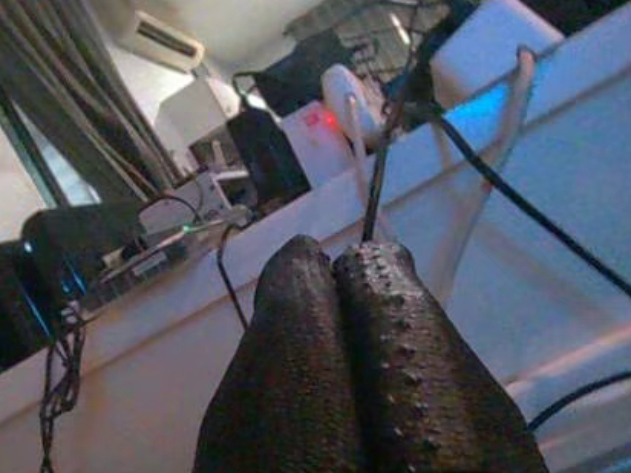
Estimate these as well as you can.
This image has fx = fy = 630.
**How far does the point at [305, 135] sit from the point at [293, 172]? Report lengths in cm. No need to be exact. Use a full sentence.**
Between the point at [293, 172] and the point at [305, 135], the distance is 3 centimeters.

**Which lies at a shorter distance from the camera: the point at [567, 409] or the point at [305, 293]? Use a full sentence.**
Comparing how far the point at [567, 409] and the point at [305, 293] are from the camera, the nearer is the point at [305, 293].

**distance camera the point at [288, 158]
Report lengths in cm. No need to be exact. Use a full sentence.**
From the look of it, the point at [288, 158] is 52 centimeters from the camera.

